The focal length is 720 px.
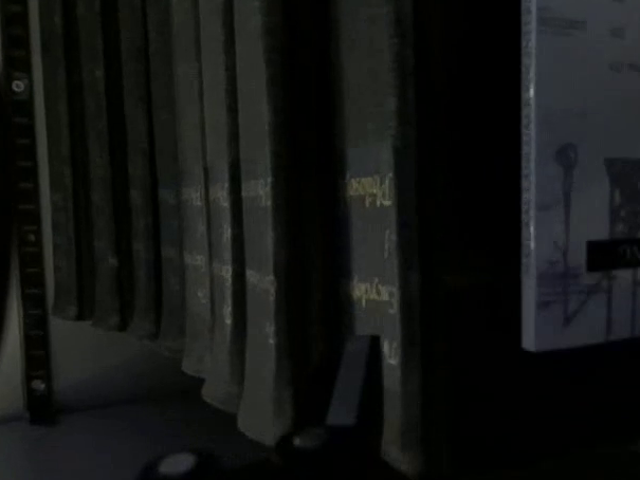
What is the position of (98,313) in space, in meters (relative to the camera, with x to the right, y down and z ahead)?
(-0.127, 0.044, 0.453)

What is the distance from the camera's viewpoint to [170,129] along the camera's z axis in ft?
1.16

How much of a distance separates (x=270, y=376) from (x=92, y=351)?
1.086 feet

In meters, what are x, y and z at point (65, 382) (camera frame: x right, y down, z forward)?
(-0.167, 0.096, 0.515)

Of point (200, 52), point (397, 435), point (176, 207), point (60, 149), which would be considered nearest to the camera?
point (397, 435)

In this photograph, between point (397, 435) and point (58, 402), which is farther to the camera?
point (58, 402)

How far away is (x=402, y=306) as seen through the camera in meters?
0.18

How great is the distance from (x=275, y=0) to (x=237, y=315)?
10.4 centimetres

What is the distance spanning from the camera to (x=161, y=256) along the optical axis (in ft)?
1.27

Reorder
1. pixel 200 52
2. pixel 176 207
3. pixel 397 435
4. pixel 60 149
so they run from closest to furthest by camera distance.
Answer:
pixel 397 435 < pixel 200 52 < pixel 176 207 < pixel 60 149

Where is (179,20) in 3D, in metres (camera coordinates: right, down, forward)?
(-0.056, -0.089, 0.314)

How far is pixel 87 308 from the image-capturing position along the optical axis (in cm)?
47.3

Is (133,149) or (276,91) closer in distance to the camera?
(276,91)

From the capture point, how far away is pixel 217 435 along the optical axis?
0.45 metres

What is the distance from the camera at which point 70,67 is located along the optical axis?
0.47 meters

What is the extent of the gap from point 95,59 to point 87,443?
22.1 cm

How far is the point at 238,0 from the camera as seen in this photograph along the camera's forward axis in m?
0.24

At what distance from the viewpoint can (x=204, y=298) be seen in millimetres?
308

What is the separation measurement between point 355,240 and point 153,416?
334 millimetres

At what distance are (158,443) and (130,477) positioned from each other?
5.0 centimetres

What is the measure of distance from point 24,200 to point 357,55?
1.226ft

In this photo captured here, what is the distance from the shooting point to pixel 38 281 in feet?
1.67

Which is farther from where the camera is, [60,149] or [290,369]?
[60,149]
